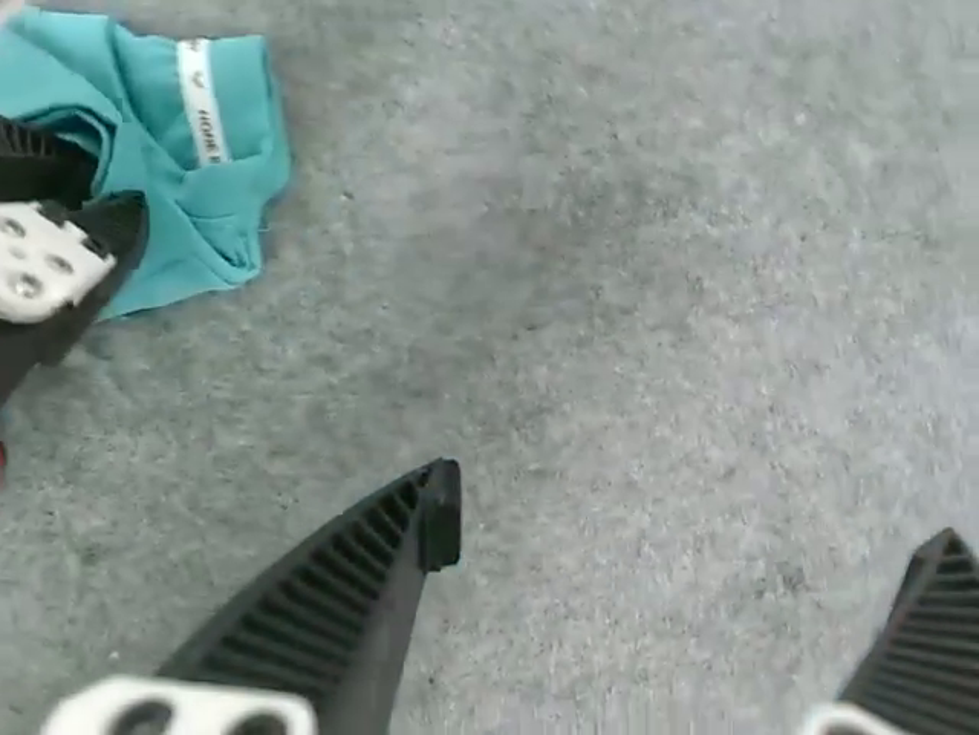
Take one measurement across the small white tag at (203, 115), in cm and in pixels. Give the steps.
Actual size ≈ 4.2 cm
Edges: (190, 41), (212, 163)
Size in the image = √((212 - 190)² + (163 - 41)²) = 124 px
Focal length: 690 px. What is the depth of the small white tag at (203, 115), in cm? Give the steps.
Distance from the camera = focal length × actual size / size in the image = 690 × 4.2 / 124 = 23.4 cm
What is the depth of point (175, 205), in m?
0.226
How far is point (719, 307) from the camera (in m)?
0.320
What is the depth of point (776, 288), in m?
0.330
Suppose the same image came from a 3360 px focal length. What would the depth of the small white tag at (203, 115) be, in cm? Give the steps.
Distance from the camera = focal length × actual size / size in the image = 3360 × 4.2 / 124 = 113.8 cm
